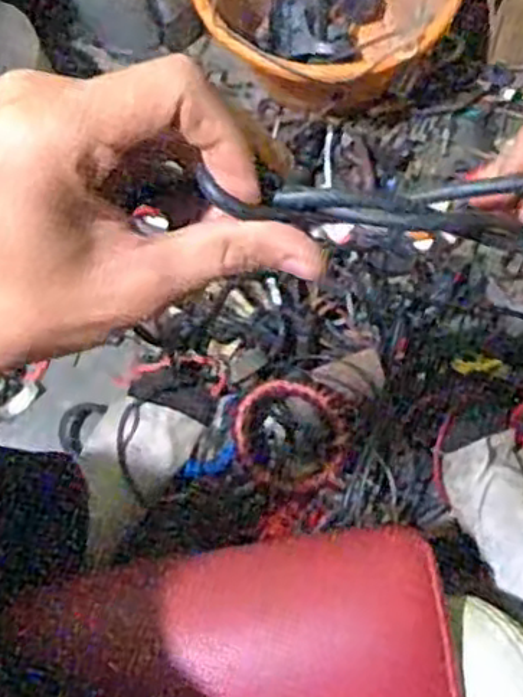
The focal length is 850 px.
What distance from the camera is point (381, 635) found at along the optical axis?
1.911ft

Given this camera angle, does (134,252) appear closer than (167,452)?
Yes

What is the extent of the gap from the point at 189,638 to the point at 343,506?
0.192 metres

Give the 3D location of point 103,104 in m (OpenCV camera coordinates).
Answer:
(-0.040, -0.062, 0.214)

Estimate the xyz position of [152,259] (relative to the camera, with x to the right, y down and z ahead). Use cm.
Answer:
(-3.1, -2.5, 24.3)

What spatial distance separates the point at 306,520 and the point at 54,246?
0.539 meters

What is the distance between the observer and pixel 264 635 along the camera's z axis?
593 mm

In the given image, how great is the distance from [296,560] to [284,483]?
0.142 meters

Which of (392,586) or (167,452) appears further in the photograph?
(167,452)

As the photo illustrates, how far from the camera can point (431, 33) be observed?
752 millimetres

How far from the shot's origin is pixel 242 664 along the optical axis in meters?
0.585

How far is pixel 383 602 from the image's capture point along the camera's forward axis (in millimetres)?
589

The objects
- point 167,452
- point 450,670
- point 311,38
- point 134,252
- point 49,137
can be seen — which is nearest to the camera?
point 49,137

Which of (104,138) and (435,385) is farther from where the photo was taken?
(435,385)

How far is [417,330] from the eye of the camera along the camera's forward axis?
0.784 m

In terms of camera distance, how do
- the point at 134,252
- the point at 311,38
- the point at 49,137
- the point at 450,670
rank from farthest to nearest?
the point at 311,38, the point at 450,670, the point at 134,252, the point at 49,137

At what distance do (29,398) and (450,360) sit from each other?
0.407 m

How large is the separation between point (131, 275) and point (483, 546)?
0.565 m

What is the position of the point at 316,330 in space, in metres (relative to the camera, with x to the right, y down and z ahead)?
(0.051, -0.017, 0.787)

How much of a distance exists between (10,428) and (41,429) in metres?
0.029

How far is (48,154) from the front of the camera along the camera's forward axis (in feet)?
0.704

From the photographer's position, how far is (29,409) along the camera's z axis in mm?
843

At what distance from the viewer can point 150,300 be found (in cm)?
24.9
